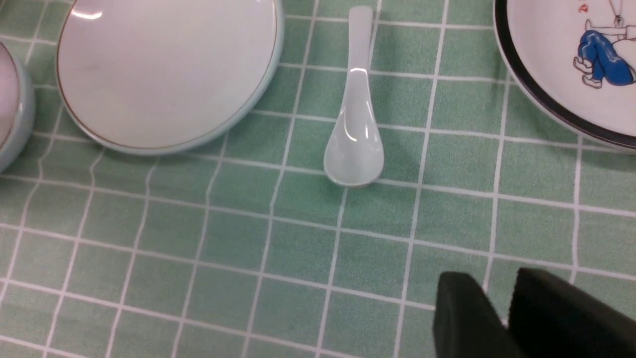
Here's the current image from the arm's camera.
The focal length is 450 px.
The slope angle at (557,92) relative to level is 35°.
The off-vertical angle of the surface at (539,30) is 75°.
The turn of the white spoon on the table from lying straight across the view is 89°.
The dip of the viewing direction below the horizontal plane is 72°.
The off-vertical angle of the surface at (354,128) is 78°.
